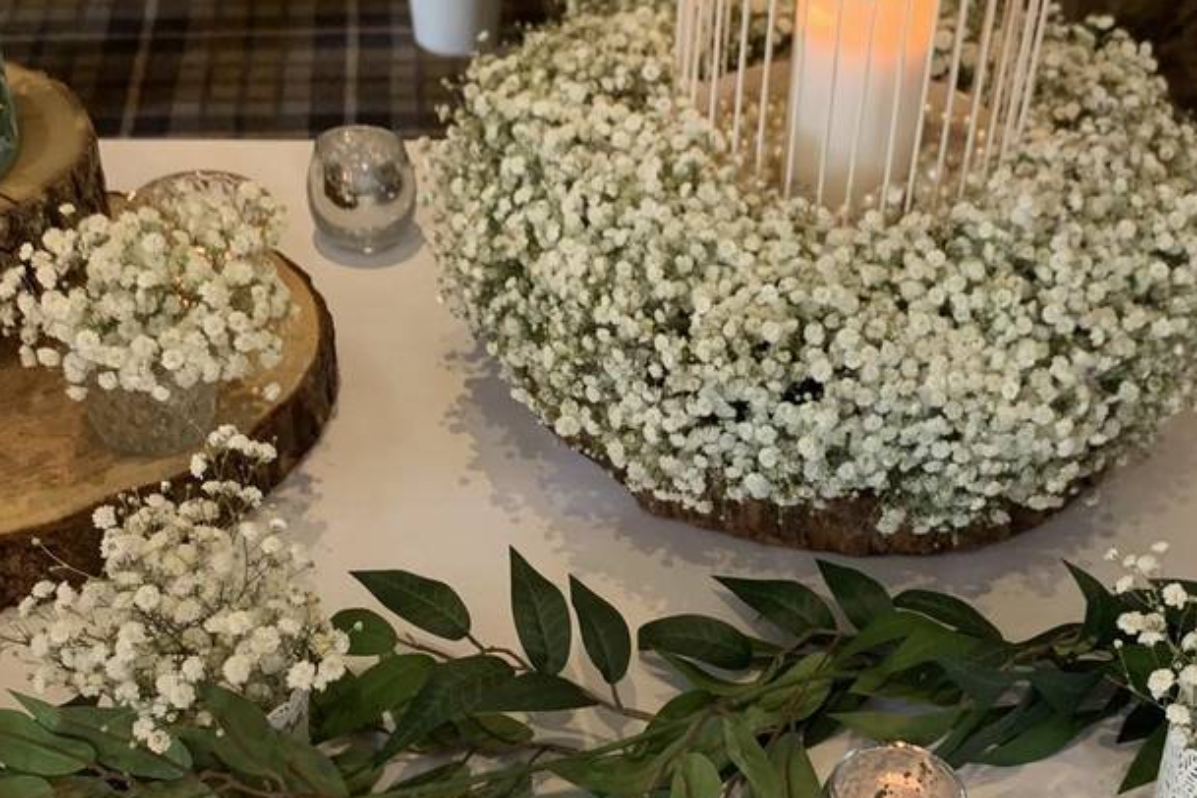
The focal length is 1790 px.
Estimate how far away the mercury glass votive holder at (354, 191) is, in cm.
137.1
